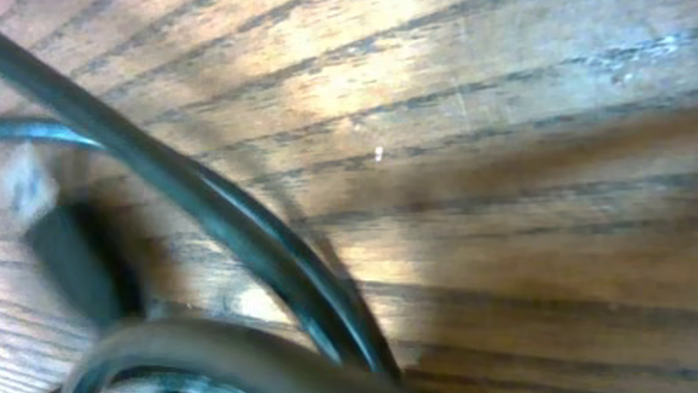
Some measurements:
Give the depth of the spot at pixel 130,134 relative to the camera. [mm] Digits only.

104

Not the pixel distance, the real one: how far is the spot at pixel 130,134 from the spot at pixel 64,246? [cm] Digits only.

4.1

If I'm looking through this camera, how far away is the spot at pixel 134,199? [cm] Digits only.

11.1

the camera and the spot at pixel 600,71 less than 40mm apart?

No

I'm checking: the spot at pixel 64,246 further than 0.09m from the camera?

Yes

